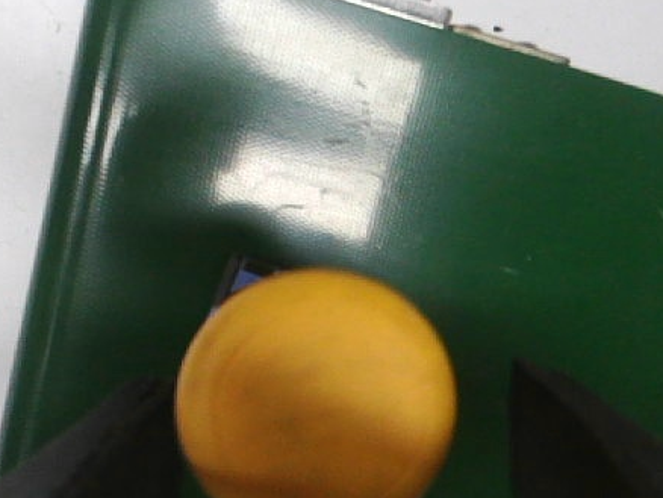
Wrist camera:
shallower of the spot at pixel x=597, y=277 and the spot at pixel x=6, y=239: spot at pixel x=597, y=277
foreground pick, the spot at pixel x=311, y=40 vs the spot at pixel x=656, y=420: spot at pixel x=311, y=40
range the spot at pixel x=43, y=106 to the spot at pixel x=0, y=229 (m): 0.04
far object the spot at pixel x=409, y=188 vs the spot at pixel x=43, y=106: spot at pixel x=43, y=106
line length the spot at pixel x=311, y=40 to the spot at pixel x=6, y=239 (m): 0.12
